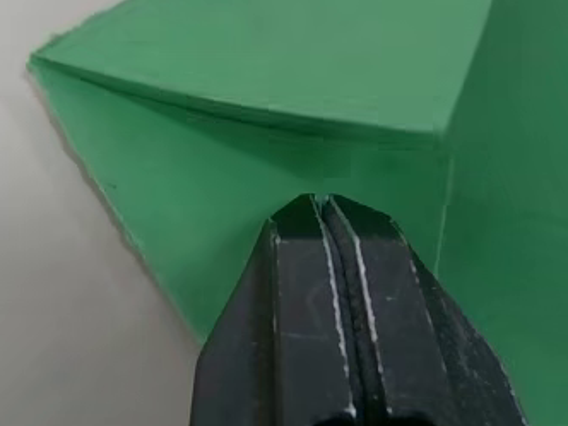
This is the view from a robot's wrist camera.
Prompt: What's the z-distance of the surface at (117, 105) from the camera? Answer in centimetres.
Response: The depth is 10.9 cm.

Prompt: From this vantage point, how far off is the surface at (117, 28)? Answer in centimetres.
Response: Somewhere near 11.3 cm.

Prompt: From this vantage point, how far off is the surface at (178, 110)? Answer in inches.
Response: Approximately 4.2 in.

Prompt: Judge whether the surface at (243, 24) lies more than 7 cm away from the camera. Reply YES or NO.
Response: YES

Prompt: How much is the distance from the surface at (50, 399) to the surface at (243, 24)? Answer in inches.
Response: That's roughly 2.6 in.

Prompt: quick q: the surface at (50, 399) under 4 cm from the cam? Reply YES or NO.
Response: NO

